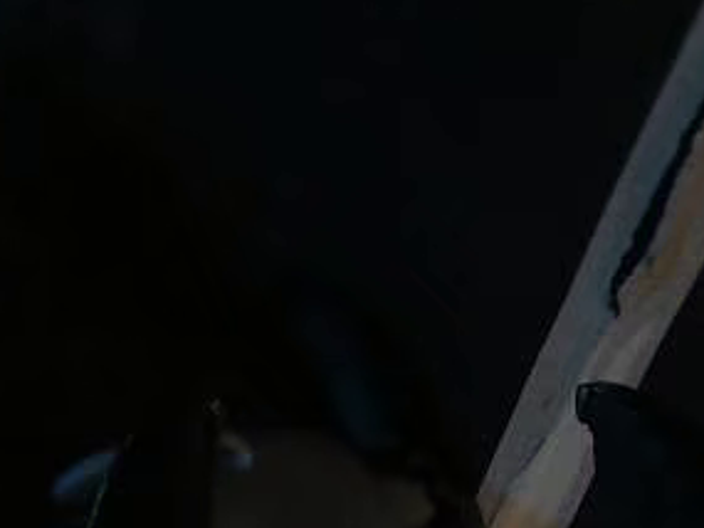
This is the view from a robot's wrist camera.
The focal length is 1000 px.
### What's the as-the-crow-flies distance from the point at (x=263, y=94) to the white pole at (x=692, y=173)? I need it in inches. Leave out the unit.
11.0

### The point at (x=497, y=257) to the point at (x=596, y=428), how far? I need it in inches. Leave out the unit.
21.5

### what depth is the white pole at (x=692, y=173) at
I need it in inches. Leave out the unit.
24.1

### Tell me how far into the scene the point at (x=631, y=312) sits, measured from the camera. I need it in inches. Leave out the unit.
24.6

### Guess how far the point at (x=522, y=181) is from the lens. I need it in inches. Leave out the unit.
25.1

